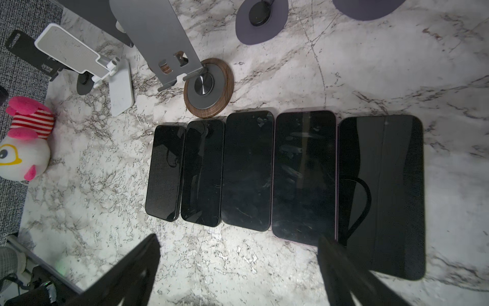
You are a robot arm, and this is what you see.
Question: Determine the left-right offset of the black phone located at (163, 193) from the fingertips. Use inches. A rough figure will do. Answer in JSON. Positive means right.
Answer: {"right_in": -5}

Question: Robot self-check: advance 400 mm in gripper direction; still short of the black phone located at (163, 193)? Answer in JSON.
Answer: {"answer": false}

